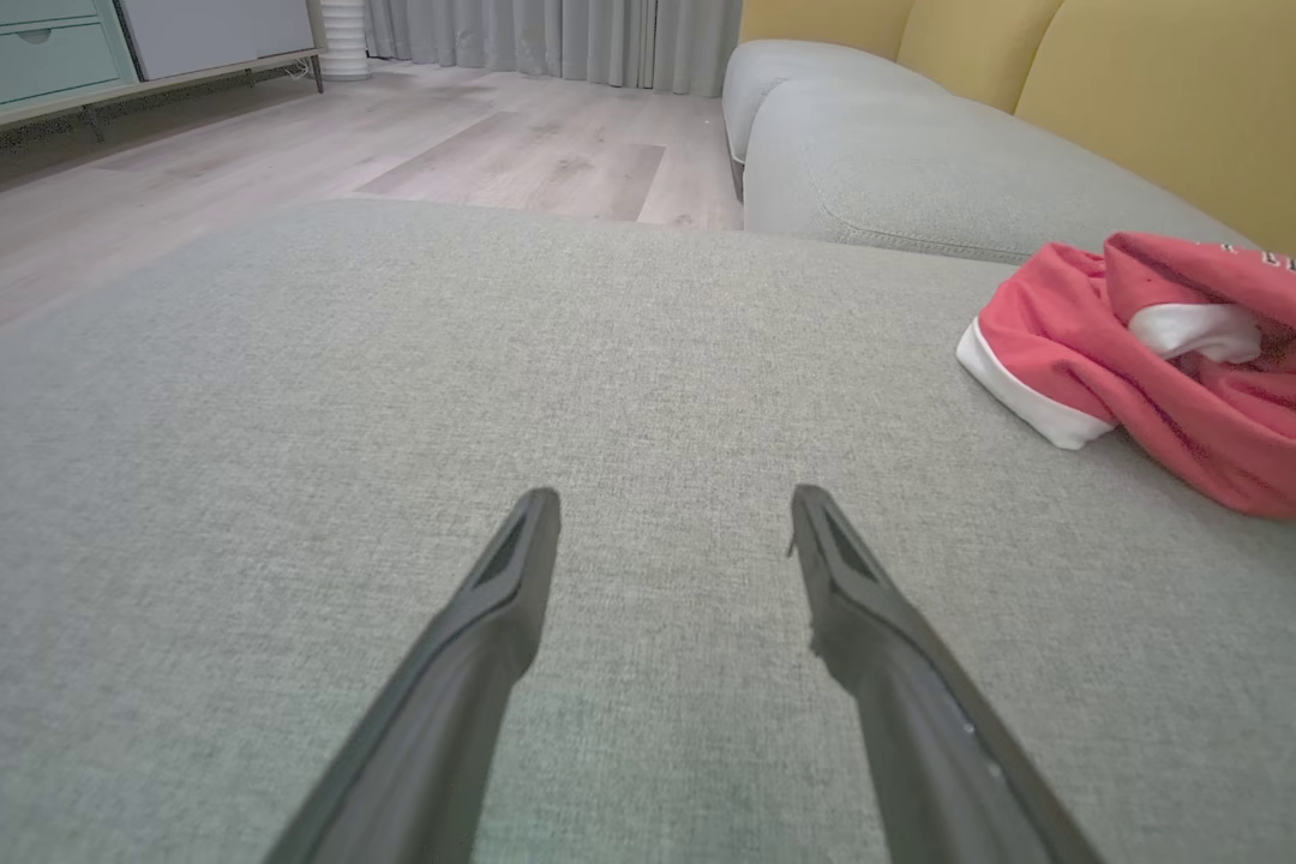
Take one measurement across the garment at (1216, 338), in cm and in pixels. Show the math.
Real size ≈ 8.0 cm
Edge pixels: (1187, 482), (1235, 246)
Size in pixels = sqrt((1235 - 1187)^2 + (482 - 246)^2) = 241 px
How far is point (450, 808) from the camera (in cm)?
6.3
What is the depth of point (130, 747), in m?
0.12
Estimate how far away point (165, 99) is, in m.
2.01
